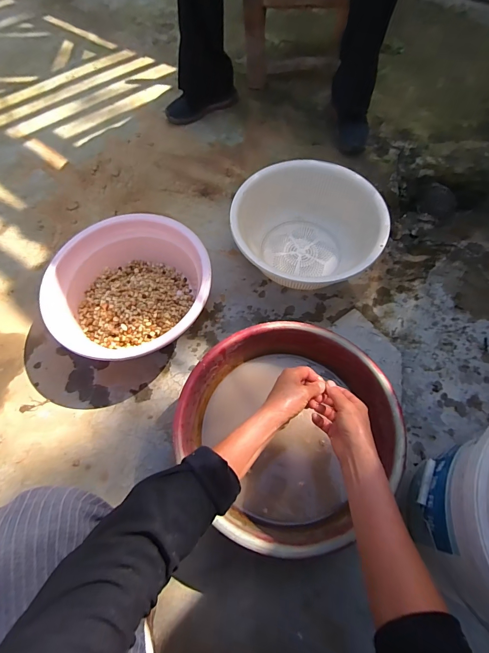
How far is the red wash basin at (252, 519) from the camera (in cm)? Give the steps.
Edges: (290, 320), (290, 558)
True size ≈ 45.2 cm
Size in pixels = 558 - 320 = 238 px
Focal length ≈ 340 px
Depth = focal length · true size / size in pixels = 340 · 45.2 / 238 = 64.6 cm
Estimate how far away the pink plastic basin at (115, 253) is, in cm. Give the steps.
Edges: (40, 287), (211, 287)
True size ≈ 41.2 cm
Size in pixels = 211 - 40 = 171 px
Depth = focal length · true size / size in pixels = 340 · 41.2 / 171 = 81.9 cm
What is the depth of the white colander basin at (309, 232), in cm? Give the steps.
Edges: (229, 224), (390, 224)
True size ≈ 40.8 cm
Size in pixels = 390 - 229 = 161 px
Depth = focal length · true size / size in pixels = 340 · 40.8 / 161 = 86.2 cm
